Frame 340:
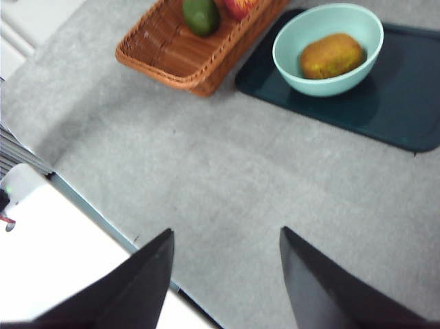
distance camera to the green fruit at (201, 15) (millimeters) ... 472
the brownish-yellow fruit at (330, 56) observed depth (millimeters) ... 356
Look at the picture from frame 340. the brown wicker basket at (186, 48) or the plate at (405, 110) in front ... plate
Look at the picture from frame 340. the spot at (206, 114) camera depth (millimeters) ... 443
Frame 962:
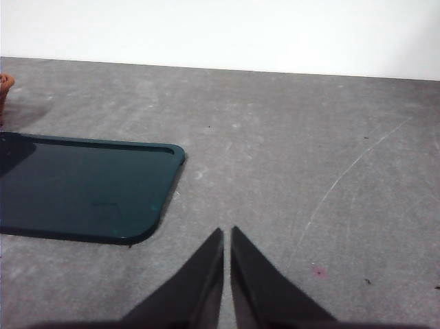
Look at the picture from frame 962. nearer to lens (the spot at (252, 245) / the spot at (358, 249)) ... spot at (252, 245)
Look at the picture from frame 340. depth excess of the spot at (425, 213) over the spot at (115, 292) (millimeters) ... 213
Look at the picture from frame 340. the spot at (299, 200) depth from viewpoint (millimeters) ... 338
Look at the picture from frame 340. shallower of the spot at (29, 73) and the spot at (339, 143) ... spot at (339, 143)
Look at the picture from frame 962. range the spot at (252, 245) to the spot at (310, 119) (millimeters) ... 408
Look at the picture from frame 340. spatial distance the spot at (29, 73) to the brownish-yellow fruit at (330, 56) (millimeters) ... 635
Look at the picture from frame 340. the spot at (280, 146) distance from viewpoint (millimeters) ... 377
